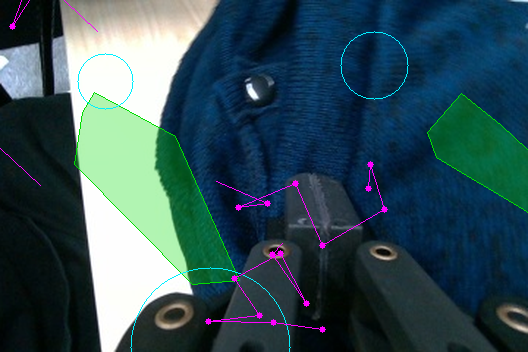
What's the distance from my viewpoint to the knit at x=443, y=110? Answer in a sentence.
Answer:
The picture puts the knit at x=443, y=110 at a depth of 4.5 inches.
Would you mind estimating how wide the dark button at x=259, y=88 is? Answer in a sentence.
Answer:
The physical width of the dark button at x=259, y=88 comes out to 0.4 inches.
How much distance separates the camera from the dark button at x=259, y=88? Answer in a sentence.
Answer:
The camera's distance to the dark button at x=259, y=88 comes out to 5.0 inches.
